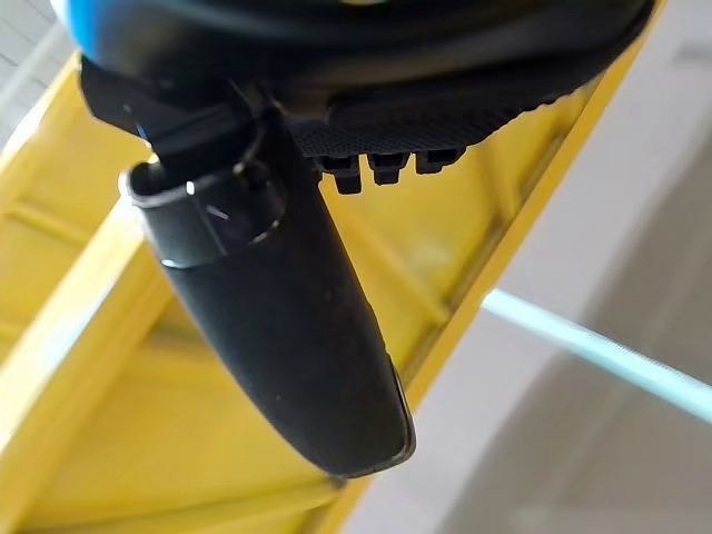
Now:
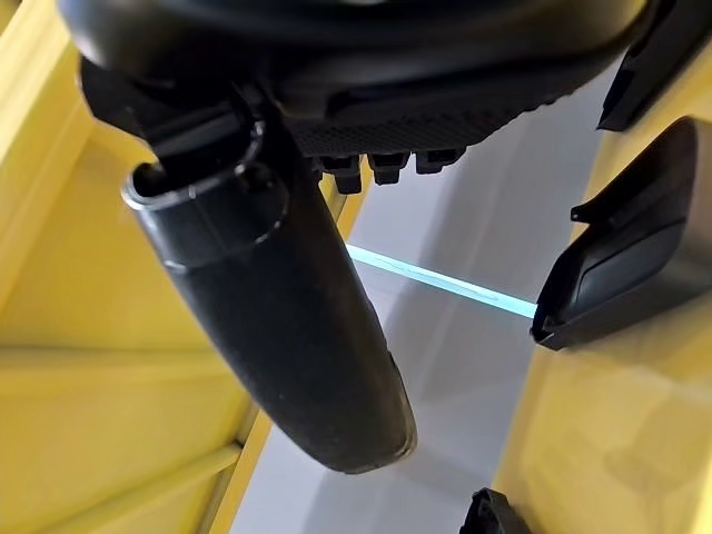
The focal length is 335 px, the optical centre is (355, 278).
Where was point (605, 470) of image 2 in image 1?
out of view
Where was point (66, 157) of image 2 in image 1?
hidden
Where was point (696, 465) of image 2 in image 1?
out of view
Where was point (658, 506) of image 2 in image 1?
out of view
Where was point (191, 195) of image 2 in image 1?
on the gripper
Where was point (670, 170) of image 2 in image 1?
out of view
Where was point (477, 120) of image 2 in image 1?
on the gripper
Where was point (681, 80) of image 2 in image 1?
out of view
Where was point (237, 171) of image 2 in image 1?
on the gripper
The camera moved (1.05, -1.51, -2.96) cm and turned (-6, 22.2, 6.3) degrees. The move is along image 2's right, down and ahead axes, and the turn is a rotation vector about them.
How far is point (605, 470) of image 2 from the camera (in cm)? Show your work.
In image 1: out of view, so can't triangulate
Depth ~ 28.2 cm
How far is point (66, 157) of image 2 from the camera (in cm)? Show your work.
In image 1: hidden, so can't triangulate
Depth ~ 17.3 cm
